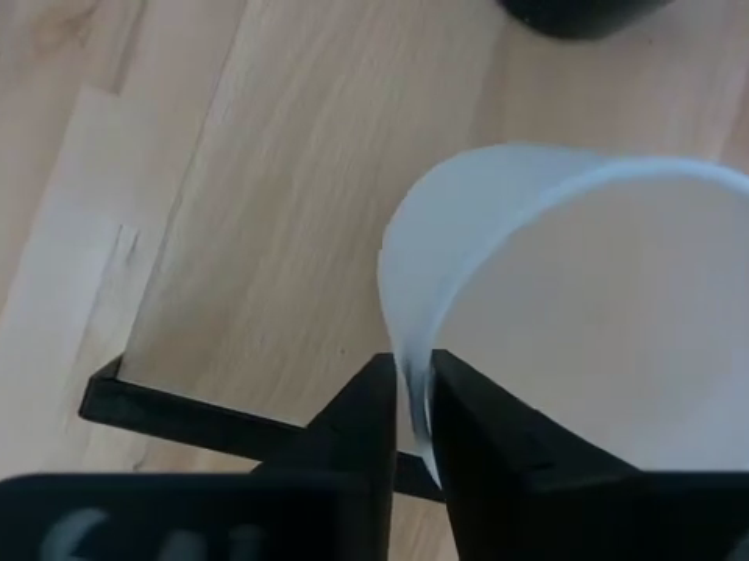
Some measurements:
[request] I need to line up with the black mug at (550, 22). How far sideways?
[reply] right 2.3 in
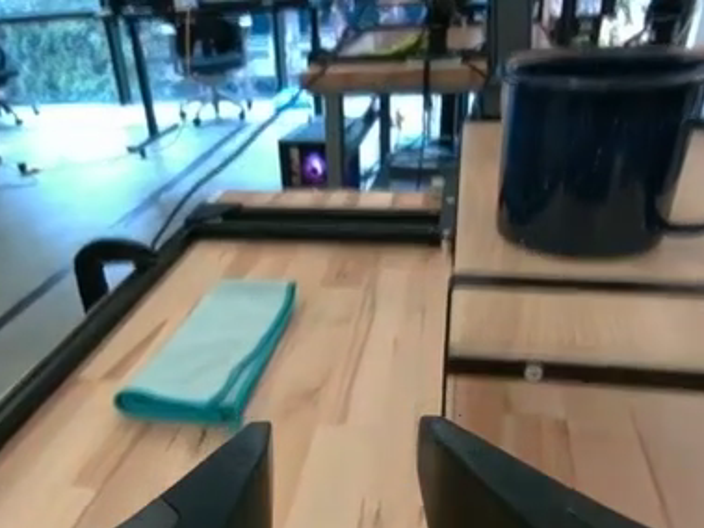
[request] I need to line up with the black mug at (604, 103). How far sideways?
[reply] right 5.3 in
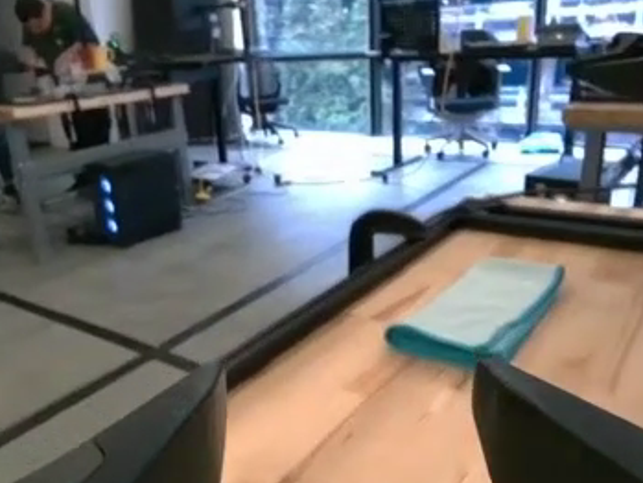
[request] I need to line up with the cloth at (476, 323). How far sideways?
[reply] right 5.8 in
